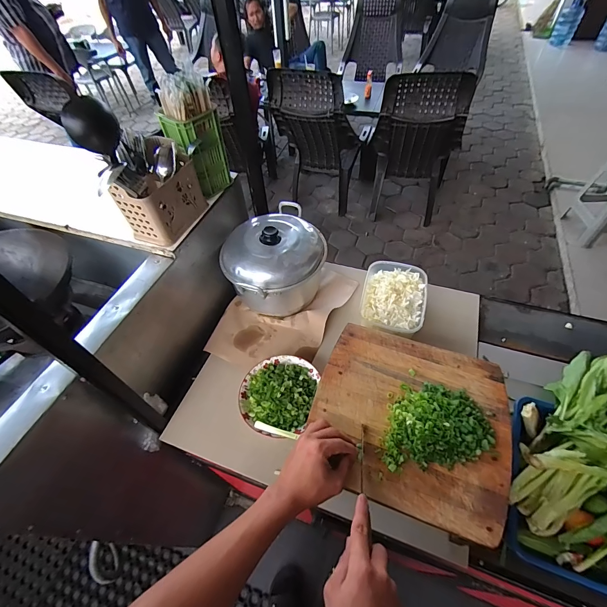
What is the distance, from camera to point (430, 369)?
579 millimetres

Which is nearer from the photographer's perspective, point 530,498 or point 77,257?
point 530,498

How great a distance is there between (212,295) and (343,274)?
36.9cm

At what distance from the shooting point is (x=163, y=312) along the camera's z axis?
0.676 m

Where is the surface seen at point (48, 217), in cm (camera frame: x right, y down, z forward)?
(-92.2, -31.2, 116.4)

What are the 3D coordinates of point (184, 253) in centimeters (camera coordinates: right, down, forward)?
(-25.2, -10.5, 68.2)

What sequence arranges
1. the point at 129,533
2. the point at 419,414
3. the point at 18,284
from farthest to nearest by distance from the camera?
the point at 18,284 → the point at 129,533 → the point at 419,414

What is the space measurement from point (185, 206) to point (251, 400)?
16.55 inches

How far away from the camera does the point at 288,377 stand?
0.667 metres

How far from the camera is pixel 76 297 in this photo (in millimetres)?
1407

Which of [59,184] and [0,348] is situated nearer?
[0,348]

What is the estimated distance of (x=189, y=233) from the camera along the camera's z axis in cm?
68.1

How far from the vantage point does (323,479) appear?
430 millimetres

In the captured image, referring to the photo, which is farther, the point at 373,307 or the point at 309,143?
the point at 309,143

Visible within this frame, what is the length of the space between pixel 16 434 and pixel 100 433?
196 mm

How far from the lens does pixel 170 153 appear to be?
2.016 feet

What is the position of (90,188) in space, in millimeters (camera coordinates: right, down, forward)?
(-894, -482, 1350)

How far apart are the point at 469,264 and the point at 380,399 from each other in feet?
6.406

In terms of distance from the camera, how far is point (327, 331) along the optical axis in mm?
792

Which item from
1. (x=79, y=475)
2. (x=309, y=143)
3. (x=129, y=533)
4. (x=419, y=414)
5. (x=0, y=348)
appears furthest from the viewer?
(x=309, y=143)

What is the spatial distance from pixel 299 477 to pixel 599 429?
0.510 metres

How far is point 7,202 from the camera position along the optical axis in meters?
0.998

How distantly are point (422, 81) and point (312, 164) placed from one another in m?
0.963
